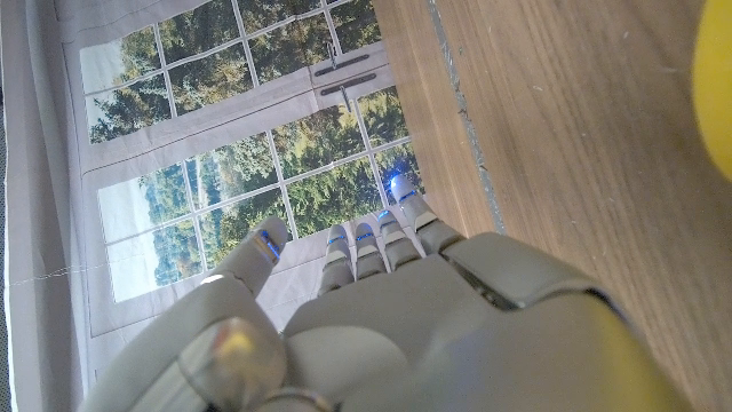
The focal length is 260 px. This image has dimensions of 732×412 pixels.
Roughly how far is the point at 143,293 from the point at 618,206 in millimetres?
718

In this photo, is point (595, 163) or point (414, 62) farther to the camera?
point (414, 62)

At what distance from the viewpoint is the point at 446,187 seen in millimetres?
390

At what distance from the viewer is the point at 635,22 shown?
10.7cm

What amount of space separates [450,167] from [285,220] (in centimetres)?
34.0

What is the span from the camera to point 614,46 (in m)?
0.116

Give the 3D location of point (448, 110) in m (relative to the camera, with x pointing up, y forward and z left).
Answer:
(0.113, 0.311, -0.108)

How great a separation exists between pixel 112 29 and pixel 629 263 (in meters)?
0.981

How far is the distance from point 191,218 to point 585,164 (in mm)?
629

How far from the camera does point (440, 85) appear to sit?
315 millimetres

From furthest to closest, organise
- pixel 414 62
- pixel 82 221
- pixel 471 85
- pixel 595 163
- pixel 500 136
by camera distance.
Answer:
pixel 82 221, pixel 414 62, pixel 471 85, pixel 500 136, pixel 595 163

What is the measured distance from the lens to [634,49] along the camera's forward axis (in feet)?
0.360

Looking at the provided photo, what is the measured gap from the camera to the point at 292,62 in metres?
0.573

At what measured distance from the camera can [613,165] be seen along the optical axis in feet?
0.428

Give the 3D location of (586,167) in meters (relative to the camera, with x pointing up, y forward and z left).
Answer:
(0.023, 0.146, -0.129)

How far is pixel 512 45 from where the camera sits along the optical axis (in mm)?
178

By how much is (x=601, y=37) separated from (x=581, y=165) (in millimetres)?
60

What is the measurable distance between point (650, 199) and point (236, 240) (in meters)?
0.574

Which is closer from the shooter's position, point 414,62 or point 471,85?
point 471,85

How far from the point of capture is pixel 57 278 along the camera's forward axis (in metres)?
0.530

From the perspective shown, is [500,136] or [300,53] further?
[300,53]

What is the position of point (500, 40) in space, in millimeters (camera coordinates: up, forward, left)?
(117, 190, -104)

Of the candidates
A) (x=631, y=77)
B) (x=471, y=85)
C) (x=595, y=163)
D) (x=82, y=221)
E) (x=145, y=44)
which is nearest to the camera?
(x=631, y=77)
